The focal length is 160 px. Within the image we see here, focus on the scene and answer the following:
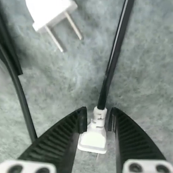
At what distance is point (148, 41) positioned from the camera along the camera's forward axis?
0.103 metres

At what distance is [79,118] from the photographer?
0.115 metres

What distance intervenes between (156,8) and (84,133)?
0.323ft

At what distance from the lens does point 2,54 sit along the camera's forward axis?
107mm

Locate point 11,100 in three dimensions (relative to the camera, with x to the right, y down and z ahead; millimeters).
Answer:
(-59, 11, 134)

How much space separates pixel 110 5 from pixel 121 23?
0.040ft

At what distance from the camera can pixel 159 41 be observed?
10.2 cm

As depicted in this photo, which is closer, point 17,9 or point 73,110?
point 17,9

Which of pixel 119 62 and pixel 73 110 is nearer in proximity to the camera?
pixel 119 62

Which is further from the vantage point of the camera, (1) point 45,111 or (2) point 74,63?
(1) point 45,111

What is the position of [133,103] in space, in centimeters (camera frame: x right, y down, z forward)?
(3.7, 1.3, 12.7)

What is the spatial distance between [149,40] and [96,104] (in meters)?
0.061

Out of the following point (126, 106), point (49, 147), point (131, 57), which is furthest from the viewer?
point (126, 106)

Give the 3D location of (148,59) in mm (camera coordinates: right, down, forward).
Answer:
(43, -18, 109)

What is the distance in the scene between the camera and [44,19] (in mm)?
91

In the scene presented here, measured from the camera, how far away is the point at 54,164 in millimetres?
78

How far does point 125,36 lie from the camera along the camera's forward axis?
0.103m

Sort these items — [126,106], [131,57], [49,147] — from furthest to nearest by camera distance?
[126,106]
[131,57]
[49,147]

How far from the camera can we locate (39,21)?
92 millimetres

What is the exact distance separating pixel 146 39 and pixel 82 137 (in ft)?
0.282

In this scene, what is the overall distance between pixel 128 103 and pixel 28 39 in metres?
0.086

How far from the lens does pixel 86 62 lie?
114 millimetres

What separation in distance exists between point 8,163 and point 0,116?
3.10 inches
